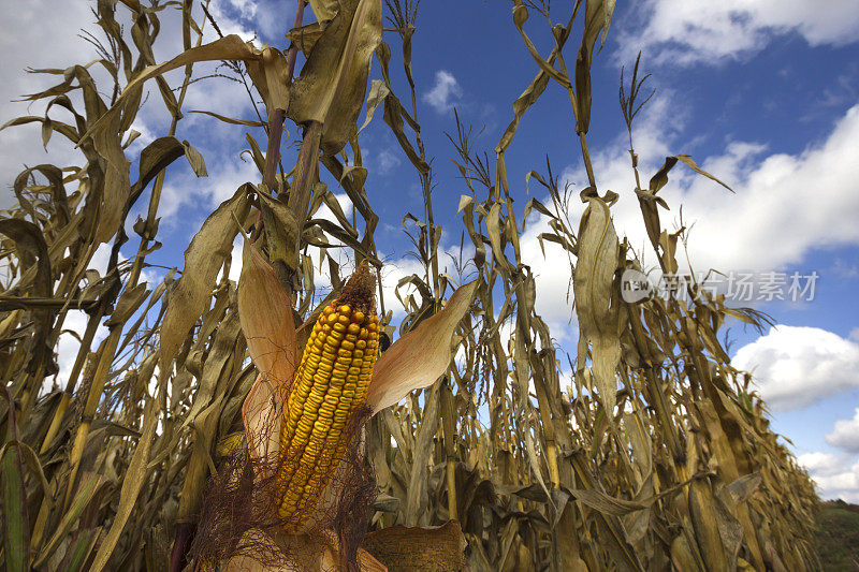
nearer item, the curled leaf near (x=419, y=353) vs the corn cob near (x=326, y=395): the corn cob
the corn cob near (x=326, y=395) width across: 4.5 centimeters
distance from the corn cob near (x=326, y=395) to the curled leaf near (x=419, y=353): 8.1 centimeters
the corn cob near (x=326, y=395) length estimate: 17.6 centimeters
